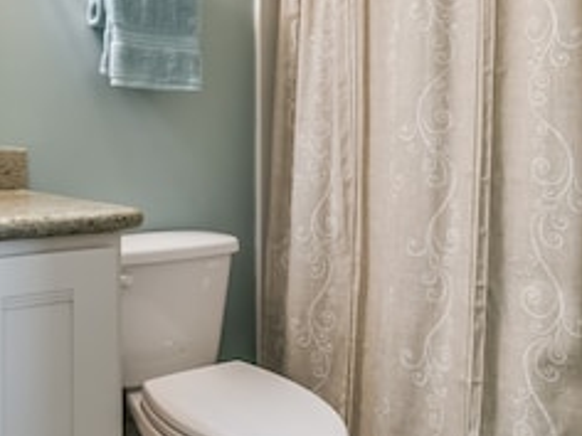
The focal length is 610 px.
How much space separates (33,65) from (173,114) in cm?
44

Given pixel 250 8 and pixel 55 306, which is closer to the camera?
pixel 55 306

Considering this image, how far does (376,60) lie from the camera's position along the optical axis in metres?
1.64

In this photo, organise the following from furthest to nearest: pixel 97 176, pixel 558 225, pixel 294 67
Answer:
pixel 294 67
pixel 97 176
pixel 558 225

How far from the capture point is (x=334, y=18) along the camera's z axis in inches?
67.3

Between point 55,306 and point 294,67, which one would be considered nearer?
point 55,306

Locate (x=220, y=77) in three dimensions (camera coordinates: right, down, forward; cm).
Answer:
(-23, -43, 185)

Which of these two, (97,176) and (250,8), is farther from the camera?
(250,8)

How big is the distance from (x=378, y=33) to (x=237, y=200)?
25.2 inches

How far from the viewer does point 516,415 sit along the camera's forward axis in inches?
55.3

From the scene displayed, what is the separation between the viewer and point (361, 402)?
5.60 feet

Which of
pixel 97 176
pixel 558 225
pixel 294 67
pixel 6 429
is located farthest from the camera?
pixel 294 67

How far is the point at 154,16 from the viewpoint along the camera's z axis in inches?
60.0

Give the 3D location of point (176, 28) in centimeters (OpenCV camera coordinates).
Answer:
(-31, -51, 158)

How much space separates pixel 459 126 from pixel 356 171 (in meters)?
0.31

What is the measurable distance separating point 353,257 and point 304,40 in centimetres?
62

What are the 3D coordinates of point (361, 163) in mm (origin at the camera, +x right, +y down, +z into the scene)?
(155, -149, 1664)

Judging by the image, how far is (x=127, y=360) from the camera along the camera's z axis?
1482mm

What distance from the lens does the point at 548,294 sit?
135 cm

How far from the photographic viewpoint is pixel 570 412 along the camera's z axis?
136 centimetres

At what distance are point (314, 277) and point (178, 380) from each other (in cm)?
52

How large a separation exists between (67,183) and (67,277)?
0.57 m

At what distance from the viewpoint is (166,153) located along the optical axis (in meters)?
1.72
